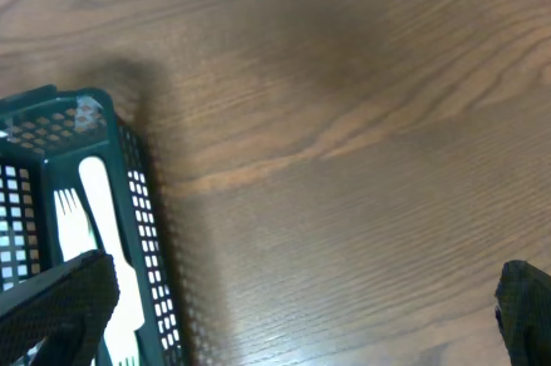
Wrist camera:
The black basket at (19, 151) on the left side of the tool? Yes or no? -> yes
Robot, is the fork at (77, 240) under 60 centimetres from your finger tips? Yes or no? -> yes
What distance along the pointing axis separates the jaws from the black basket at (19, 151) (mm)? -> 245 millimetres
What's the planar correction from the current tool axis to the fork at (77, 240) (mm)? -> left: 205 millimetres / down: 162 millimetres
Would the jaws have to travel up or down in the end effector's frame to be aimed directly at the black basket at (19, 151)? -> down
